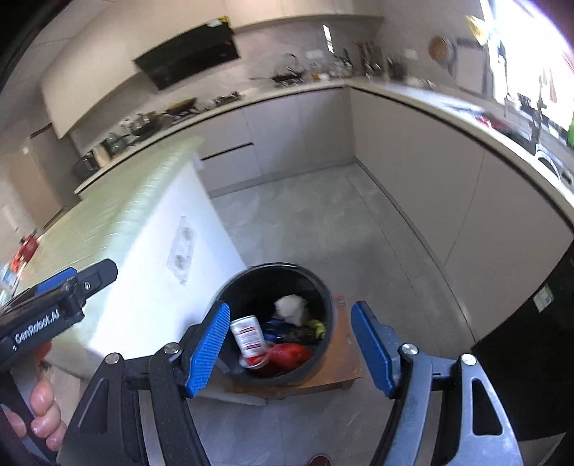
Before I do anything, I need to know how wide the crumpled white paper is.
roughly 7.0 cm

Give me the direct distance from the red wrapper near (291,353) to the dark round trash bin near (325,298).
roughly 12.4 cm

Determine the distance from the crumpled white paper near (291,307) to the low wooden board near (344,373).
roughly 23.5 cm

